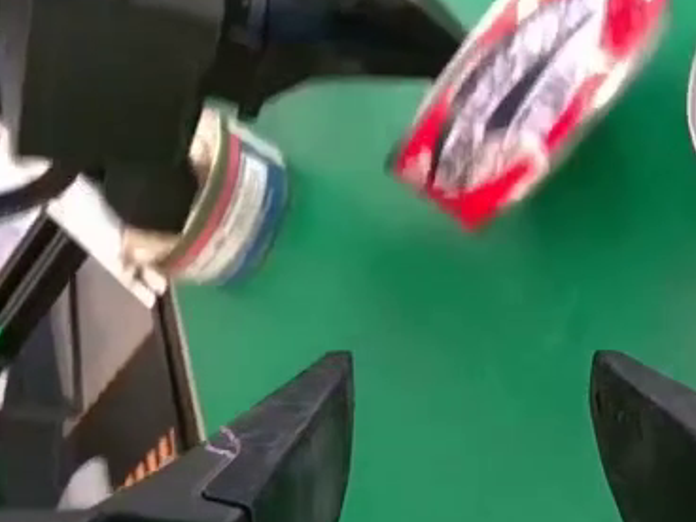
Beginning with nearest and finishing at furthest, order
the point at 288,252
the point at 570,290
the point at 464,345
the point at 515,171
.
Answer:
the point at 515,171 < the point at 570,290 < the point at 464,345 < the point at 288,252

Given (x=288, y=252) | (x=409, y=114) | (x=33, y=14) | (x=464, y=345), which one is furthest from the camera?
(x=288, y=252)

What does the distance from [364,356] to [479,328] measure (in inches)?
2.11

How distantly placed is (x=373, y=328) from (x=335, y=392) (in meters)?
0.15

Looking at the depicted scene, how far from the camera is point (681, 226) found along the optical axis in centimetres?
16.2

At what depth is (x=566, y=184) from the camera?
0.20 m

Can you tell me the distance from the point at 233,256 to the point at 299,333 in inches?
2.28

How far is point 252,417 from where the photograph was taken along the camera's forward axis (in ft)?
0.26

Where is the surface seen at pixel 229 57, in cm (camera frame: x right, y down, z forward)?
(-3.3, -5.7, 18.0)

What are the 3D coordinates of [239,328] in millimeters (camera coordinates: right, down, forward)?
(-51, 33, 306)

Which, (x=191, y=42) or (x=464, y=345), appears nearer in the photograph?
(x=191, y=42)

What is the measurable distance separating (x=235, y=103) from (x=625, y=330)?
0.13 m

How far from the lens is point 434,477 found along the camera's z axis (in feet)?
0.64

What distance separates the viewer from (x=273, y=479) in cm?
6.4

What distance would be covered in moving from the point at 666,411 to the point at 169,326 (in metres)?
0.31

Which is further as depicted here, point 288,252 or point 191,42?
point 288,252

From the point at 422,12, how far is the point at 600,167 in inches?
2.87

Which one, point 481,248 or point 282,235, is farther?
point 282,235

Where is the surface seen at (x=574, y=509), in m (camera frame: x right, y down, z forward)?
(0.061, 0.068, 0.159)

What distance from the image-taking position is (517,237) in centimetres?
20.3

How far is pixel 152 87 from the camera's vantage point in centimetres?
12.5

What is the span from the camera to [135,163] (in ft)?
0.45

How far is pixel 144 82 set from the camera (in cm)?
12.4
